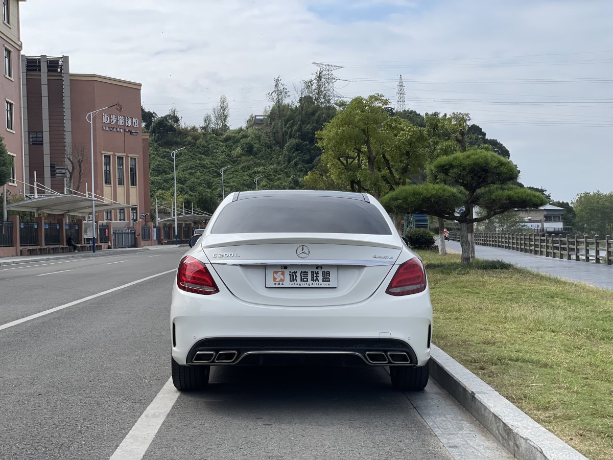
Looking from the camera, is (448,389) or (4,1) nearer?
(448,389)

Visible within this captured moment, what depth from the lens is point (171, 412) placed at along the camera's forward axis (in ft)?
16.0

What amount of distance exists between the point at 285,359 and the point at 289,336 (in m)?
0.19

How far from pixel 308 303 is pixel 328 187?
56.2 m

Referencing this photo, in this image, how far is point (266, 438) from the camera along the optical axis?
4.32 metres

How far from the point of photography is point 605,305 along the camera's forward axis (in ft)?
35.4

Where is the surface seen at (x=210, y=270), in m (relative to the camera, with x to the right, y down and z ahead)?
(-0.68, 0.28, 4.88)

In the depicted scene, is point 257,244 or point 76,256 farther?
point 76,256

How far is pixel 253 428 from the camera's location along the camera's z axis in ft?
14.9

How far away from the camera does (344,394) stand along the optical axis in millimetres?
5516

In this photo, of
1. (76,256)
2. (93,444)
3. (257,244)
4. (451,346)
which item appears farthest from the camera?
(76,256)

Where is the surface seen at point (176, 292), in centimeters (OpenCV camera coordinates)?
(-94, 45, 504)

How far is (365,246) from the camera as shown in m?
4.95

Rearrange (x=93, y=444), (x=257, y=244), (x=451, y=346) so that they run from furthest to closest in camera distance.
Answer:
(x=451, y=346), (x=257, y=244), (x=93, y=444)

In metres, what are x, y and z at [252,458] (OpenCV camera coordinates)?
(-0.31, 1.29, 3.95)

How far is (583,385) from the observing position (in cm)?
518

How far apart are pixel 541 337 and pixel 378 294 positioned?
11.0 ft

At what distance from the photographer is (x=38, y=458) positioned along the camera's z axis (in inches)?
153

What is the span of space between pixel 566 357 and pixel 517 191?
1341 centimetres

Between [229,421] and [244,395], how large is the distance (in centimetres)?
73

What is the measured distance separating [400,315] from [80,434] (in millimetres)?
2219

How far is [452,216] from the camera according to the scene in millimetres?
20469

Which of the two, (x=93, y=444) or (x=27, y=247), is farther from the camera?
(x=27, y=247)
